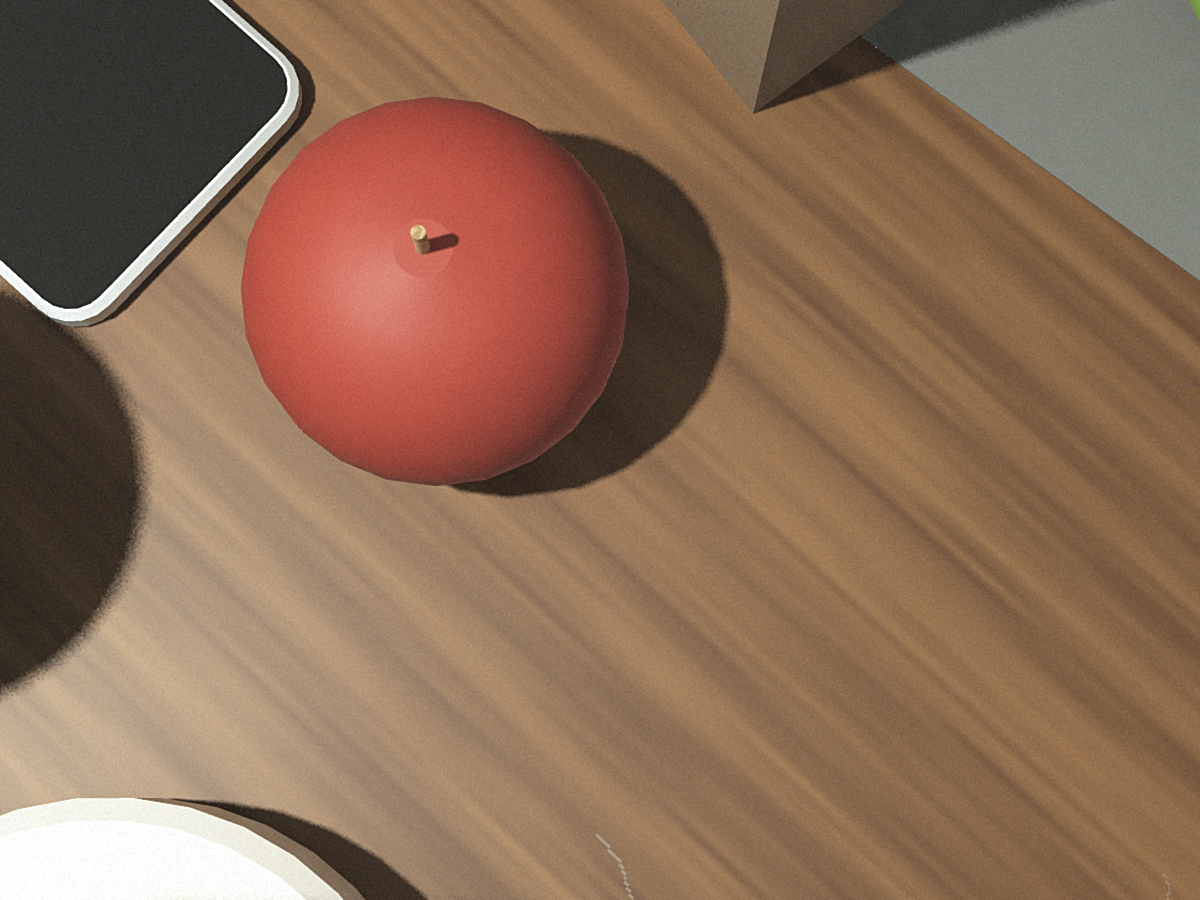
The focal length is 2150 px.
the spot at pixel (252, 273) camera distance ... 382 mm
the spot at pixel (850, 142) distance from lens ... 437 mm
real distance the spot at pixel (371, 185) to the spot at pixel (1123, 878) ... 195 mm
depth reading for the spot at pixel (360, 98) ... 438 mm
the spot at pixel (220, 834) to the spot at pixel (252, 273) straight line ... 100 mm
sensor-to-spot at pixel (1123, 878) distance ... 414 mm
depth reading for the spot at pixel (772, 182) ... 435 mm
